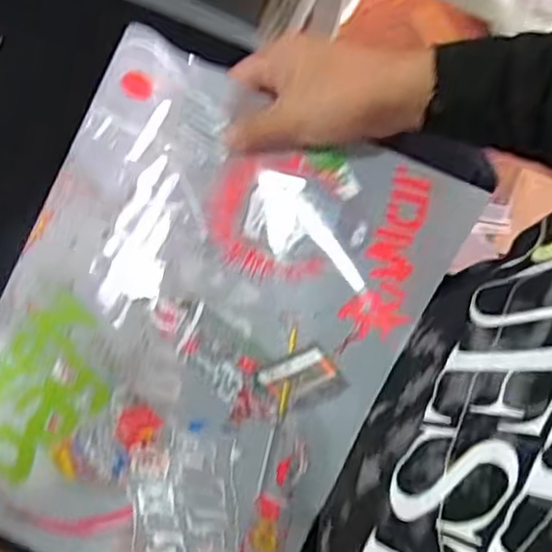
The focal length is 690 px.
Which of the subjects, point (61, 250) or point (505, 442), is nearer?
point (505, 442)

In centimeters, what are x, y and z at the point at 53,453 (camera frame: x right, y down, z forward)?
(-13.8, 11.0, 40.8)

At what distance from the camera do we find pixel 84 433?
0.42 m

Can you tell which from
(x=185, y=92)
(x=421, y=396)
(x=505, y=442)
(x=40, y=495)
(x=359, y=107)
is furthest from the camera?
(x=185, y=92)

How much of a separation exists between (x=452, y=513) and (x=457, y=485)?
12mm

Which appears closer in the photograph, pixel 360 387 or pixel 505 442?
pixel 505 442

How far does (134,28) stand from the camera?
19.52 inches

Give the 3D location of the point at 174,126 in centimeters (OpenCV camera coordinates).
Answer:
(-7.3, -10.4, 48.8)

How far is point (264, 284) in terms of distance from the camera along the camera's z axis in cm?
47.5

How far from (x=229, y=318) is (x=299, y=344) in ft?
0.17

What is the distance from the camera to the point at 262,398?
457 millimetres

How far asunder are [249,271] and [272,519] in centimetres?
16.5

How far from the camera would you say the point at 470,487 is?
0.28 metres

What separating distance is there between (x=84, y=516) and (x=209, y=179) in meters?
0.24

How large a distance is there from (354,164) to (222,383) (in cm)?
17.0

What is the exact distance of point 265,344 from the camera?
467mm

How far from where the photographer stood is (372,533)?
33.2 centimetres

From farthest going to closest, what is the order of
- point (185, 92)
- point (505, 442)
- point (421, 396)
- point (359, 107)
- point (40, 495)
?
1. point (185, 92)
2. point (359, 107)
3. point (40, 495)
4. point (421, 396)
5. point (505, 442)

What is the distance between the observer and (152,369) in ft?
1.47

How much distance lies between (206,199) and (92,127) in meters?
0.09

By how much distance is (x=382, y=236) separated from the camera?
1.491 feet

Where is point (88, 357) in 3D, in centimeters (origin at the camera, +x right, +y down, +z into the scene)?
(-12.0, 5.2, 42.6)

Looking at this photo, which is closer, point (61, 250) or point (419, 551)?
point (419, 551)
